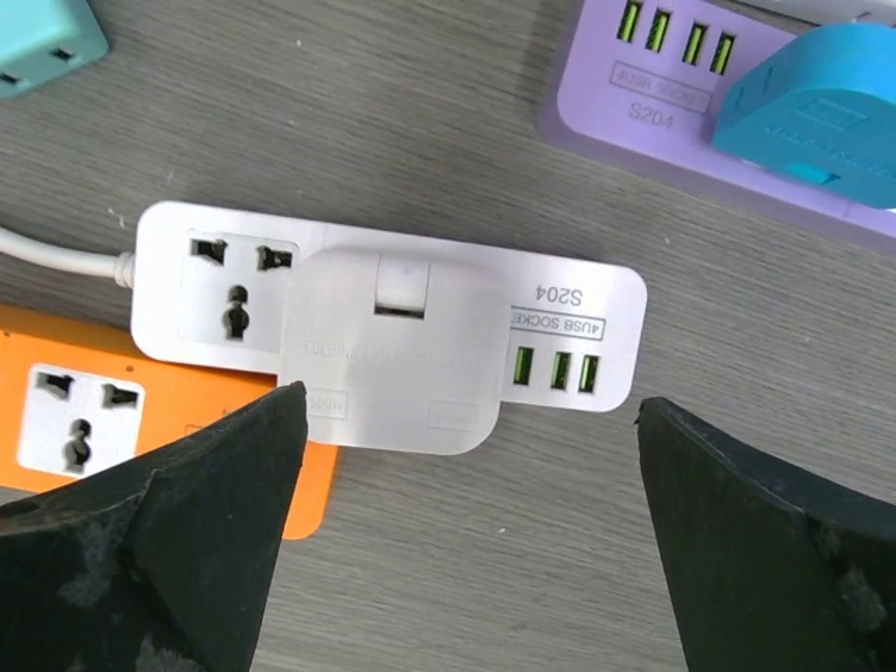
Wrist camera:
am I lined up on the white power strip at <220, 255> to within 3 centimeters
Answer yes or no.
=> no
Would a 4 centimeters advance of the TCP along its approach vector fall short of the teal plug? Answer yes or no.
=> yes
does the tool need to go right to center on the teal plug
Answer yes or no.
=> no
